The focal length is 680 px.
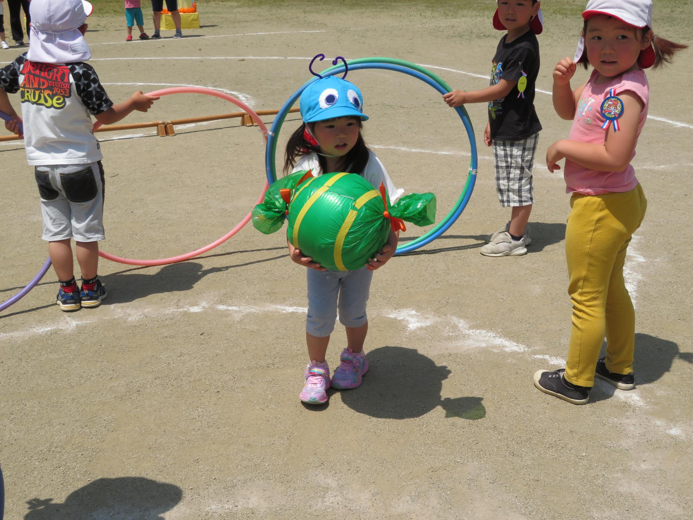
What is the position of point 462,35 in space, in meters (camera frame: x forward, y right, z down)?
(16.25, 2.77, -5.35)

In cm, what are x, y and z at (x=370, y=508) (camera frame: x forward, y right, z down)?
(301, 11, 109)

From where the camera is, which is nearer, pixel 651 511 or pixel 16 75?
pixel 651 511

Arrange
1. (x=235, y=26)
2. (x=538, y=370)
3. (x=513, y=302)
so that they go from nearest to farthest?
(x=538, y=370)
(x=513, y=302)
(x=235, y=26)

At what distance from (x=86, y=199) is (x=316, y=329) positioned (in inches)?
83.7

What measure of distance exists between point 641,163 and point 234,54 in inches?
395

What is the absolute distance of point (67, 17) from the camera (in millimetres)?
4367

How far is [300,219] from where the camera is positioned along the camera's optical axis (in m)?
3.20

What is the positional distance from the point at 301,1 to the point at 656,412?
77.9 feet

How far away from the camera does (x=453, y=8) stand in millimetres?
21594

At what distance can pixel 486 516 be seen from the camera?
295cm

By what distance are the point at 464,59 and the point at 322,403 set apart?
1128 centimetres

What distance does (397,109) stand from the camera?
33.2ft

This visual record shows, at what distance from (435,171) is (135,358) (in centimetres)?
425

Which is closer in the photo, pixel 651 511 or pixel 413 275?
pixel 651 511

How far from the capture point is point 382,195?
11.0 ft

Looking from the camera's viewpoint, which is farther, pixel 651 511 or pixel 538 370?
pixel 538 370

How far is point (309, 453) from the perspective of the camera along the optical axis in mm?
3365

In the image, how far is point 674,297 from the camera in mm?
4773

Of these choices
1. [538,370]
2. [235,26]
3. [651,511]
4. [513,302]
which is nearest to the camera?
[651,511]

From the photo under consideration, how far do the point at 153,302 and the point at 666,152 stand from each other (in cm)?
600

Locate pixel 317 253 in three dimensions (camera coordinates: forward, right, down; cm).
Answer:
(318, -14, -3)

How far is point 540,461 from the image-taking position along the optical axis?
3.26 metres
